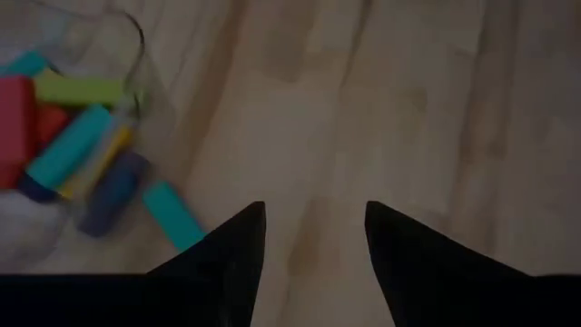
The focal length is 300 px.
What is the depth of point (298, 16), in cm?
32.1
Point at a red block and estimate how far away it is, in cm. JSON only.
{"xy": [16, 85], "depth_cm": 24.1}
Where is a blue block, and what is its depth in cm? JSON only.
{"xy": [166, 207], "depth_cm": 24.9}
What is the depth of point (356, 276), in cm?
26.4
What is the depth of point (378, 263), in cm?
9.5
